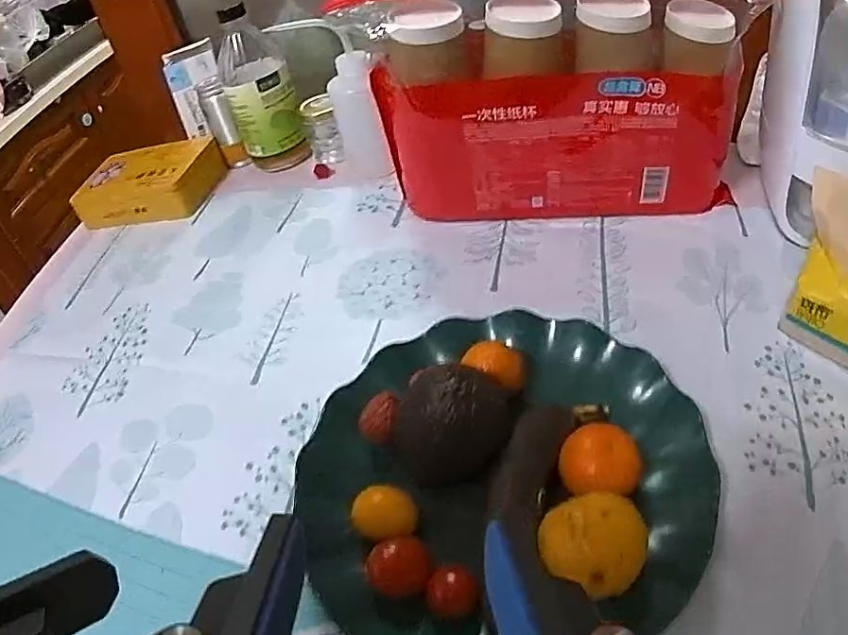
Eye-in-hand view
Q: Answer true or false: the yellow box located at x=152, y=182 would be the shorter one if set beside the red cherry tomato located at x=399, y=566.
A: false
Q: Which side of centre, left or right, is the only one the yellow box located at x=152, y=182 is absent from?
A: right
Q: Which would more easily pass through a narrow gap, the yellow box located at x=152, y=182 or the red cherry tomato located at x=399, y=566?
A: the red cherry tomato
